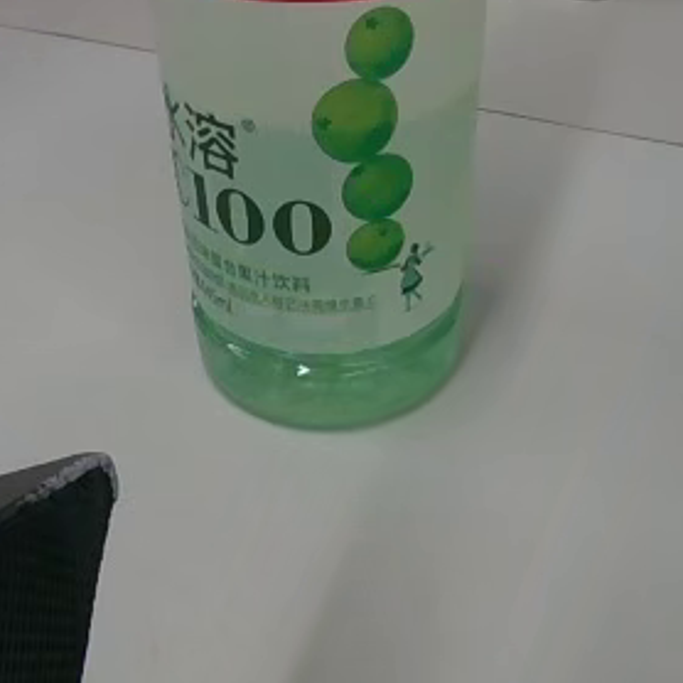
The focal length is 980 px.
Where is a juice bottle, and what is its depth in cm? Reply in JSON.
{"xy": [315, 146], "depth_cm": 16.5}
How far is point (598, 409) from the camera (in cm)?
21.9
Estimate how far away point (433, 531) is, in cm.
19.4
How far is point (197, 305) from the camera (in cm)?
21.0
